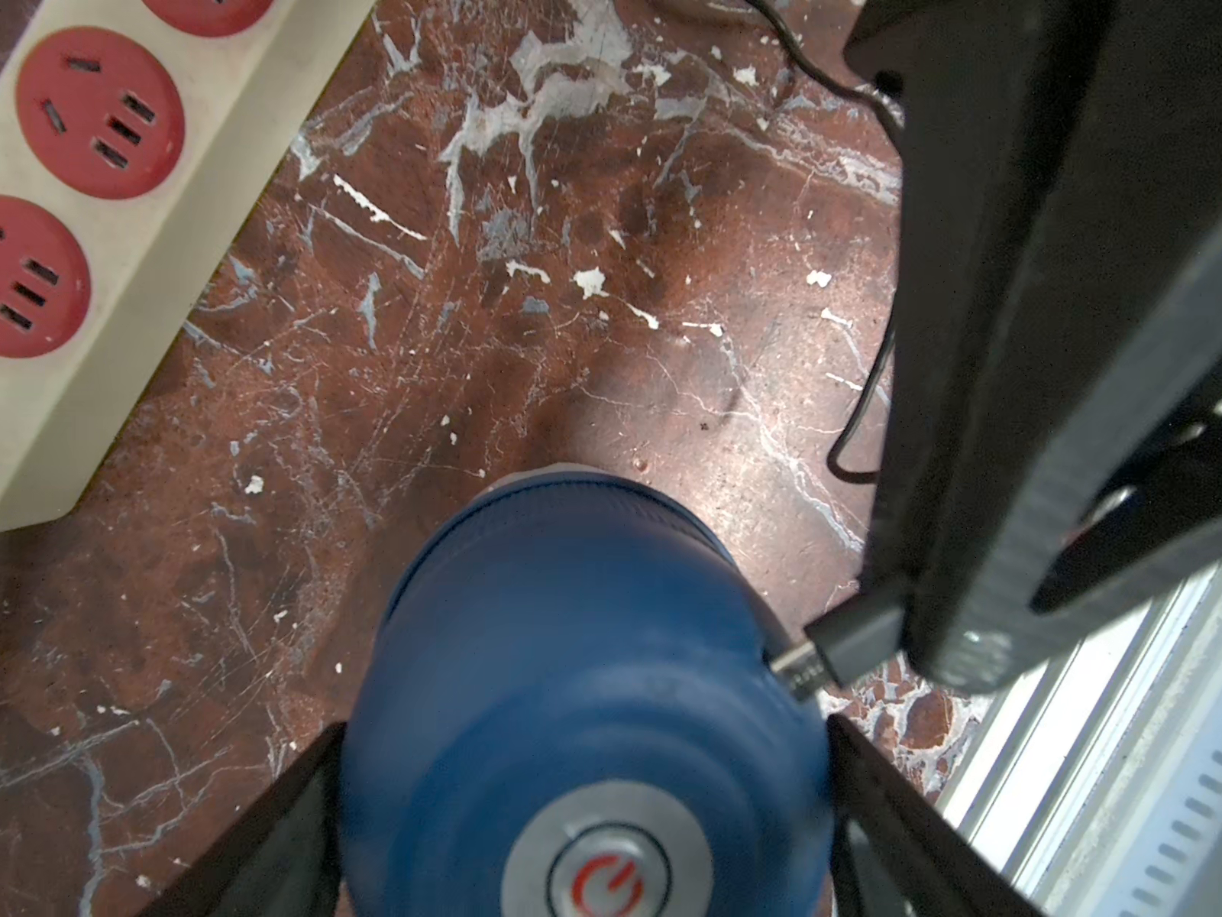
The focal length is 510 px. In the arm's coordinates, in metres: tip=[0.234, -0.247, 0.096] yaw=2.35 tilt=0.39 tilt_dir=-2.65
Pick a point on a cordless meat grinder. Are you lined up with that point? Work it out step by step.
Cordless meat grinder: at (586, 634)
Spot straight below the gripper: (579, 747)
Gap right in the image ≈ -0.001 m
Gap up in the image ≈ 0.029 m
Image right, in the arm's axes = (cos(yaw), sin(yaw)) = (cos(2.35), sin(2.35)) = (-0.703, 0.711)
Image up, in the arm's axes = (-sin(yaw), cos(yaw)) = (-0.711, -0.703)
Move = gap right * image right + gap up * image up = -0.001 * (-0.703, 0.711) + 0.029 * (-0.711, -0.703) = (-0.020, -0.021) m
New position = tip + move = (0.234, -0.247) + (-0.020, -0.021) = (0.214, -0.268) m
Distance to move = sqrt((-0.020)^2 + (-0.021)^2) = 0.029 m
Lined up (within 0.02 m)? 0.029 >= 0.02, so no
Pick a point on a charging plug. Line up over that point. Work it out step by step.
Charging plug: at (830, 647)
Spot straight below the gripper: (579, 747)
Gap right in the image ≈ 0.032 m
Gap up in the image ≈ 0.027 m
Image right, in the arm's axes = (cos(yaw), sin(yaw)) = (cos(2.35), sin(2.35)) = (-0.703, 0.711)
Image up, in the arm's axes = (-sin(yaw), cos(yaw)) = (-0.711, -0.703)
Move = gap right * image right + gap up * image up = 0.032 * (-0.703, 0.711) + 0.027 * (-0.711, -0.703) = (-0.042, 0.004) m
New position = tip + move = (0.234, -0.247) + (-0.042, 0.004) = (0.192, -0.243) m
Distance to move = sqrt((-0.042)^2 + 0.004^2) = 0.042 m
Lined up to begin with (within 0.02 m)? 0.042 >= 0.02, so no
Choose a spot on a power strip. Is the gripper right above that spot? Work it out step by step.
Power strip: at (8, 264)
Spot straight below the gripper: (579, 747)
Gap right in the image ≈ -0.135 m
Gap up in the image ≈ 0.093 m
Image right, in the arm's axes = (cos(yaw), sin(yaw)) = (cos(2.35), sin(2.35)) = (-0.703, 0.711)
Image up, in the arm's axes = (-sin(yaw), cos(yaw)) = (-0.711, -0.703)
Move = gap right * image right + gap up * image up = -0.135 * (-0.703, 0.711) + 0.093 * (-0.711, -0.703) = (0.029, -0.161) m
New position = tip + move = (0.234, -0.247) + (0.029, -0.161) = (0.263, -0.408) m
Distance to move = sqrt(0.029^2 + (-0.161)^2) = 0.164 m
Lined up (within 0.02 m)? 0.164 >= 0.02, so no
